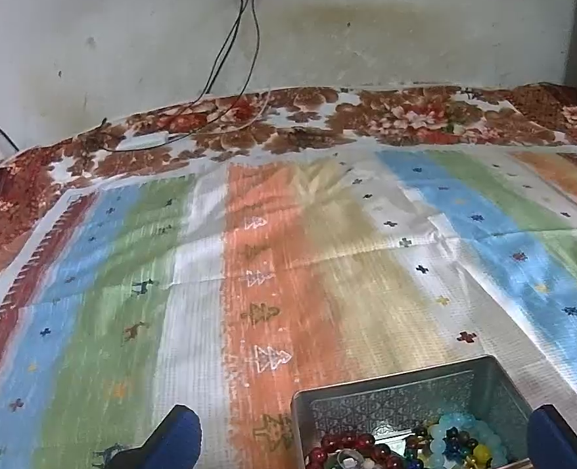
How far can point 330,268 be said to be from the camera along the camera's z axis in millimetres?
475

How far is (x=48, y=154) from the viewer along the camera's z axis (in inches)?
39.60

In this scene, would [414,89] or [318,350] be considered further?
[414,89]

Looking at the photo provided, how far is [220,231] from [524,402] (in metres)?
0.470

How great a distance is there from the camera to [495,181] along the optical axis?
70.1 centimetres

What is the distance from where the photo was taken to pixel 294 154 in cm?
86.1

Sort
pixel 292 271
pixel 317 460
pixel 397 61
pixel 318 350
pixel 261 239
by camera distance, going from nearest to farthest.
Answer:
pixel 317 460 < pixel 318 350 < pixel 292 271 < pixel 261 239 < pixel 397 61

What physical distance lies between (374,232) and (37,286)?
19.45 inches

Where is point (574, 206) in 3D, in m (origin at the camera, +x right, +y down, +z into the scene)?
(0.509, -0.071, 0.599)

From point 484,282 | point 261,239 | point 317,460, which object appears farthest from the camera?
point 261,239

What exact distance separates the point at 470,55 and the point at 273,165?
0.829 metres

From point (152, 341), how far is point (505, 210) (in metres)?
0.545

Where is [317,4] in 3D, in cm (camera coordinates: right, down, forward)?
(5.4, -67.3, 104.4)

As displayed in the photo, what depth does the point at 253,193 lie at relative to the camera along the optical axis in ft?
2.286

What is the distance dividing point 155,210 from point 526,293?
0.587 m

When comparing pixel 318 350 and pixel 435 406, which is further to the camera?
pixel 318 350

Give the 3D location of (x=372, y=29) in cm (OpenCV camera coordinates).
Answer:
(22.3, -62.6, 109.4)

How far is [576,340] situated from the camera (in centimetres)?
31.9

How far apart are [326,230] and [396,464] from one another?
14.39 inches

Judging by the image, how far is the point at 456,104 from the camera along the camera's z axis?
3.544 ft

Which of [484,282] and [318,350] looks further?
[484,282]

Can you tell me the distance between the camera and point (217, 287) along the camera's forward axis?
466mm

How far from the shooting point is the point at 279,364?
347 mm
